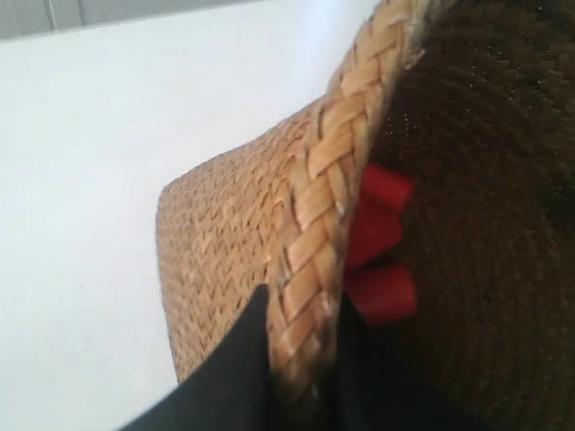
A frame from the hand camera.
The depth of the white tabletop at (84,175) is 19.5 inches.
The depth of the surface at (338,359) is 3.3 inches.
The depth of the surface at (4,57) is 22.7 inches.
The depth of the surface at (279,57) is 26.6 inches.
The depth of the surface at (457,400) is 7.9 inches.
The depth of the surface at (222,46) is 26.3 inches.
